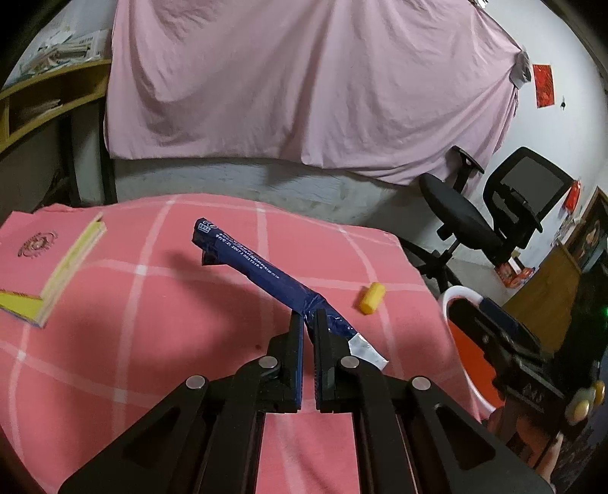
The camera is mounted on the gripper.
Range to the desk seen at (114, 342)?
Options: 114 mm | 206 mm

114 mm

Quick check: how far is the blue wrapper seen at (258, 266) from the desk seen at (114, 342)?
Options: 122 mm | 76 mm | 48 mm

122 mm

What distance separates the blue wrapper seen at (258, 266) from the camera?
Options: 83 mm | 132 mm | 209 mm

132 mm

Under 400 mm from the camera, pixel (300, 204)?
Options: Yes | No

No

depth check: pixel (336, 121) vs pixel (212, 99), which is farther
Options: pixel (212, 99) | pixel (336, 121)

pixel (336, 121)

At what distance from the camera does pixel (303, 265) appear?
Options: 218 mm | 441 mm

218 mm

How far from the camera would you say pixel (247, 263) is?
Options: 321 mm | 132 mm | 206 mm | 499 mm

132 mm

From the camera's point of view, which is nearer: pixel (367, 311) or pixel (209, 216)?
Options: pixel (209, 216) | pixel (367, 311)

pixel (367, 311)

